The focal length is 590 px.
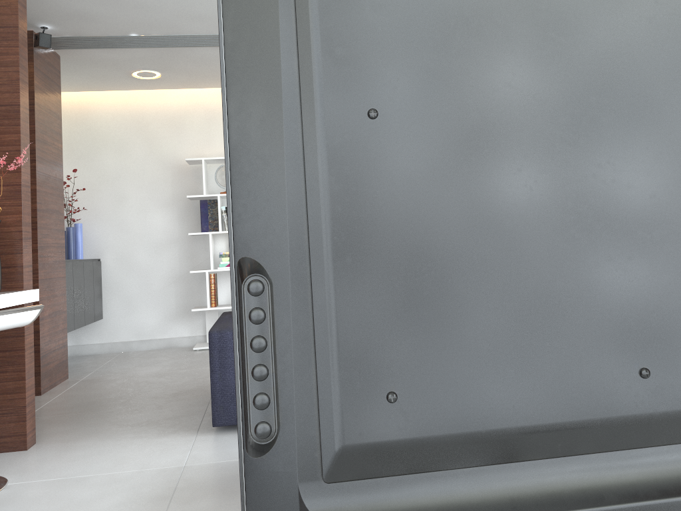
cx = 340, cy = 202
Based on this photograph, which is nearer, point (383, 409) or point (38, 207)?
point (383, 409)

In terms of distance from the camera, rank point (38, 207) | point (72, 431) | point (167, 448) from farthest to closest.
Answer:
point (38, 207) > point (72, 431) > point (167, 448)

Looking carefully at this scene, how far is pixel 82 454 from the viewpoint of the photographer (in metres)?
2.69

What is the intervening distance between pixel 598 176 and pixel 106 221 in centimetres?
589

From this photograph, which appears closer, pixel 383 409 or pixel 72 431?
pixel 383 409

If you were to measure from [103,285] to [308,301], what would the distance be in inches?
229

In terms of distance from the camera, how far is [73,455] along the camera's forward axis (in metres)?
2.69

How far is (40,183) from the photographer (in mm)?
4173

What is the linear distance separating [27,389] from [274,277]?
294 cm

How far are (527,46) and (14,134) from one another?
303 centimetres

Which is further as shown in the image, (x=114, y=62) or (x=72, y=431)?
(x=114, y=62)

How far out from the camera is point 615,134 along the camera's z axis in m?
0.47

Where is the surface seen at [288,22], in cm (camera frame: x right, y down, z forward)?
(-4, -14, 46)

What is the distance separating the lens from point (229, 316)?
3.52 meters

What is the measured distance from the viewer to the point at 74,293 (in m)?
4.89

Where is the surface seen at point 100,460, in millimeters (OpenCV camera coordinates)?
(-1067, 1140, 2607)

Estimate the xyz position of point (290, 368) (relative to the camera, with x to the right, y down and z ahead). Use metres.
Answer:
(-0.04, 0.12, 0.44)

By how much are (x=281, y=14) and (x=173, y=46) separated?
178 inches

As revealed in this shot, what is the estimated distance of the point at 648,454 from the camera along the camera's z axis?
1.53 feet

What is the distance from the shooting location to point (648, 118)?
1.57 feet

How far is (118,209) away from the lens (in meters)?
5.81

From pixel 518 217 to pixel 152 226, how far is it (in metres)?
5.75

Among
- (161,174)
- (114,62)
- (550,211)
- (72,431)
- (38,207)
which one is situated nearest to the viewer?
(550,211)
